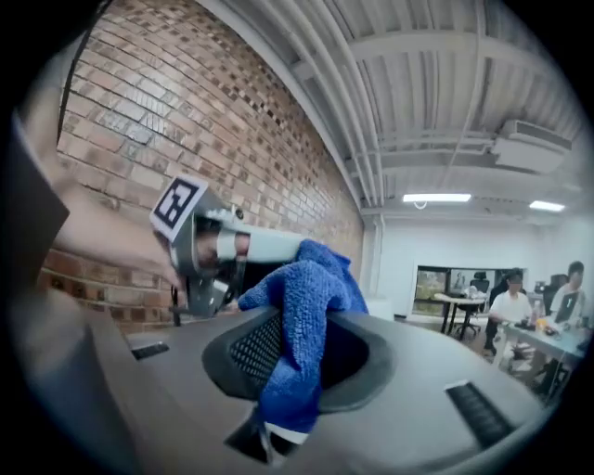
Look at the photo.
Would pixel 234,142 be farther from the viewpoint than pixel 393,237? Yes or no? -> No
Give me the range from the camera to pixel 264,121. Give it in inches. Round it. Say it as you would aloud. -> Twenty-six inches
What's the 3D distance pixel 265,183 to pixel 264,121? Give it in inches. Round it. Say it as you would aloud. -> Fifteen inches
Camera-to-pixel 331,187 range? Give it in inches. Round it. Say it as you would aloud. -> Fifty-nine inches
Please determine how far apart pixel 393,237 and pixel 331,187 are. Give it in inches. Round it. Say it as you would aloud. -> One hundred six inches
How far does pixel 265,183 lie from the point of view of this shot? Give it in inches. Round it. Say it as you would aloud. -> Twenty-eight inches
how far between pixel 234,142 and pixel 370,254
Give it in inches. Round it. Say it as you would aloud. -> One hundred forty-five inches
